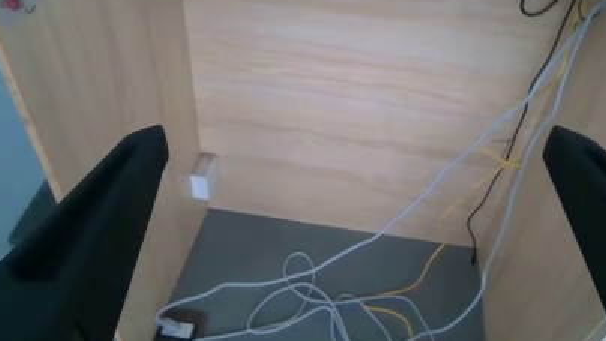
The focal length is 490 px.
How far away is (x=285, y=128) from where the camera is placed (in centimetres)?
115.2

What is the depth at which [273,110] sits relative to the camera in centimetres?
112.2

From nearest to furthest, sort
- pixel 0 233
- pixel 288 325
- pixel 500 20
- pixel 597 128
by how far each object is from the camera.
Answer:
pixel 597 128, pixel 500 20, pixel 288 325, pixel 0 233

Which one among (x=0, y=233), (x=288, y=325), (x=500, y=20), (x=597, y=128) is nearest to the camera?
(x=597, y=128)

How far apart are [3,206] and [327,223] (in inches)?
35.17

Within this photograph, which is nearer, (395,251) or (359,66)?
(359,66)

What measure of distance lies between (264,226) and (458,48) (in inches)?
26.84

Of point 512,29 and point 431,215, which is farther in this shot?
point 431,215

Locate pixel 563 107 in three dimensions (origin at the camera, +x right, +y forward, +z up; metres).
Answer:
(0.482, 0.904, 0.116)

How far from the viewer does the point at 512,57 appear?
94.1 centimetres

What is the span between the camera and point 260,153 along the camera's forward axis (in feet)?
3.999

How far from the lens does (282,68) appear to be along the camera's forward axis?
41.01 inches

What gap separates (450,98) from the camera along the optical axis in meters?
1.024

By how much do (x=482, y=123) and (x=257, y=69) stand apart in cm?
49.2

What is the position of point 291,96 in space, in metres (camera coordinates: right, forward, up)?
(-0.024, 1.088, 0.159)

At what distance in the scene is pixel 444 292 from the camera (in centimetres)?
122.4

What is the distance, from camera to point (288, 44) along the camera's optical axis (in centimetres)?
100.0

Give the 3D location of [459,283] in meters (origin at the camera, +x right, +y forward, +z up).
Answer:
(0.392, 1.239, -0.281)

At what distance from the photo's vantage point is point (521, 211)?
1038mm

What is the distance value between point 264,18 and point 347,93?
23.1cm

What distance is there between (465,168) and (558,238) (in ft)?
1.050

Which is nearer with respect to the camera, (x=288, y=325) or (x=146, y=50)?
(x=146, y=50)

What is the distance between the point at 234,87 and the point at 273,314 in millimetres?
531
